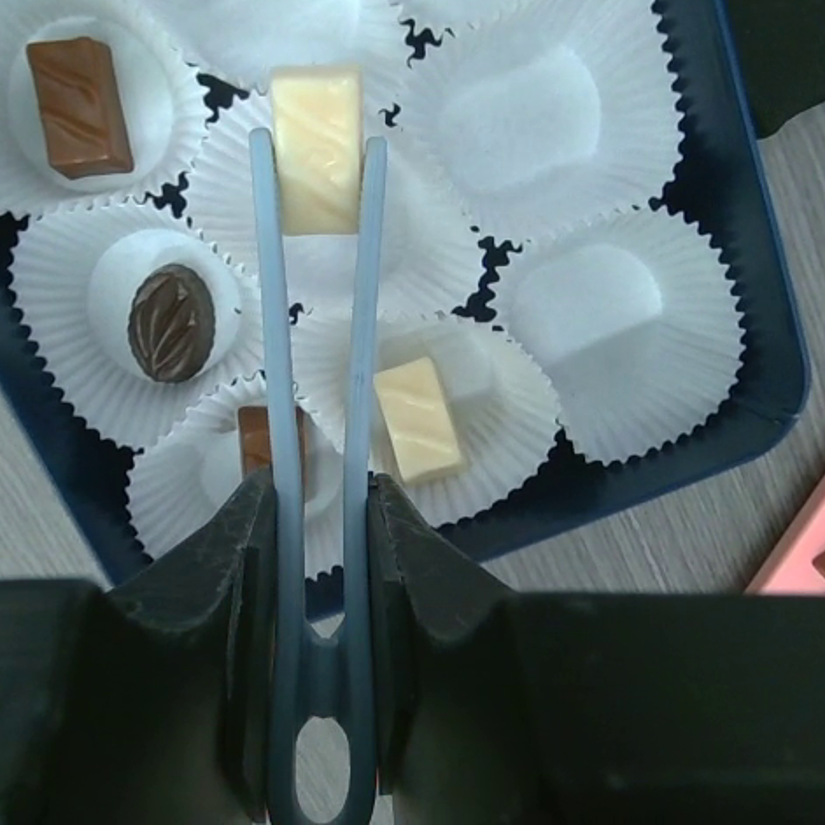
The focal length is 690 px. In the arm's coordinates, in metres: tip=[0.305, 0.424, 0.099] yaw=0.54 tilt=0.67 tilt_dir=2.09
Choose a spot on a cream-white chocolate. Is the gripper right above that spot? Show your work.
Cream-white chocolate: pixel (314, 98)
Where the gripper would land: (326, 427)
Error right in the picture ≈ -0.004 m
Error up in the picture ≈ 0.081 m
Picture right, in the arm's axes = (cos(yaw), sin(yaw)) = (cos(0.54), sin(0.54)) = (0.858, 0.514)
Picture up, in the arm's axes = (-sin(yaw), cos(yaw)) = (-0.514, 0.858)
Move = error right · picture right + error up · picture up = -0.004 · (0.858, 0.514) + 0.081 · (-0.514, 0.858) = (-0.045, 0.067) m
New position = tip + move = (0.305, 0.424) + (-0.045, 0.067) = (0.260, 0.491) m
Length of the move = √((-0.045)² + 0.067²) = 0.081 m
Lined up (within 0.02 m)? 0.081 ≥ 0.02, so no
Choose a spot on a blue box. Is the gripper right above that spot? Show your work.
Blue box: pixel (719, 190)
Where the gripper would land: (326, 427)
Error right in the picture ≈ 0.098 m
Error up in the picture ≈ 0.067 m
Picture right, in the arm's axes = (cos(yaw), sin(yaw)) = (cos(0.54), sin(0.54)) = (0.858, 0.514)
Picture up, in the arm's axes = (-sin(yaw), cos(yaw)) = (-0.514, 0.858)
Move = error right · picture right + error up · picture up = 0.098 · (0.858, 0.514) + 0.067 · (-0.514, 0.858) = (0.050, 0.108) m
New position = tip + move = (0.305, 0.424) + (0.050, 0.108) = (0.355, 0.532) m
Length of the move = √(0.050² + 0.108²) = 0.119 m
Lined up (within 0.02 m)? 0.119 ≥ 0.02, so no
